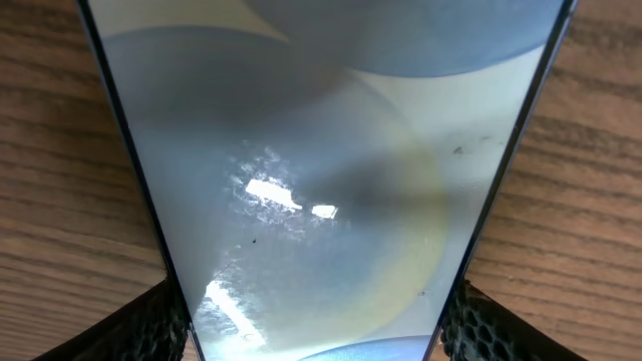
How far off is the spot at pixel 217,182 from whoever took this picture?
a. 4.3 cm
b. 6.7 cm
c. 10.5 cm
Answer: b. 6.7 cm
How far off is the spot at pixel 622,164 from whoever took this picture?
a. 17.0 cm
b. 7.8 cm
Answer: b. 7.8 cm
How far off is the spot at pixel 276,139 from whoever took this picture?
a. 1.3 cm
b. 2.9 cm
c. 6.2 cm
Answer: c. 6.2 cm
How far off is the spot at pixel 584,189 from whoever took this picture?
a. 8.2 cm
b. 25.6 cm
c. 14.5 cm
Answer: a. 8.2 cm
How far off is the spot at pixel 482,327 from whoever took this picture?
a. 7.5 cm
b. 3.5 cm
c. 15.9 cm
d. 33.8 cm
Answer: a. 7.5 cm
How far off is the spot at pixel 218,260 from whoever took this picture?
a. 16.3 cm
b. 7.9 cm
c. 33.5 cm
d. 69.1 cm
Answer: b. 7.9 cm
